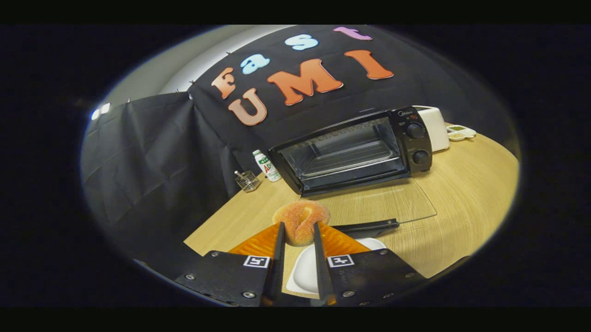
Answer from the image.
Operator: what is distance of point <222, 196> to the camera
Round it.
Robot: It's 106 cm away.
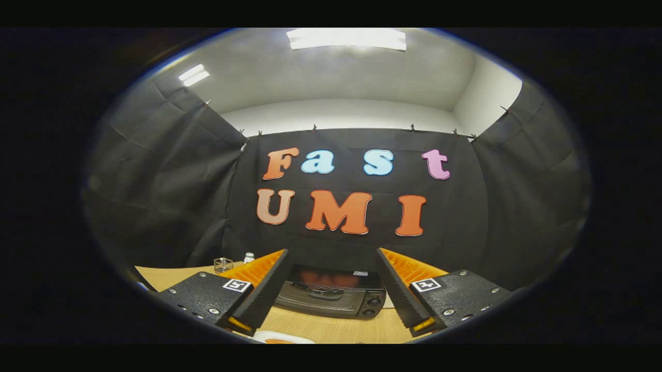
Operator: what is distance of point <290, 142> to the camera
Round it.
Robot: It's 119 cm away.
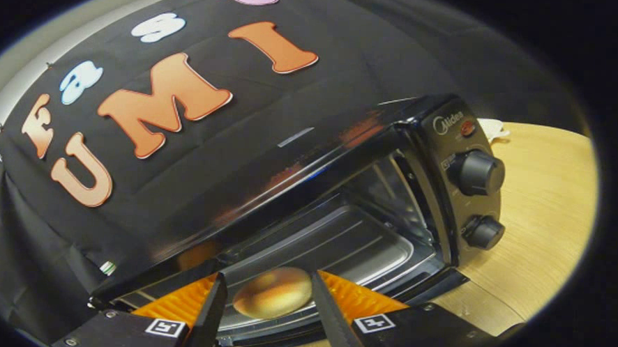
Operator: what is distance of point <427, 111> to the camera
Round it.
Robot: It's 12 cm away.
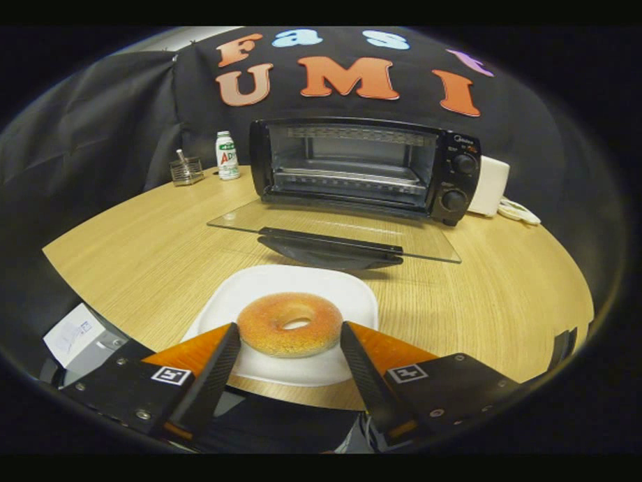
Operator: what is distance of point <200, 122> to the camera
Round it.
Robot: It's 87 cm away.
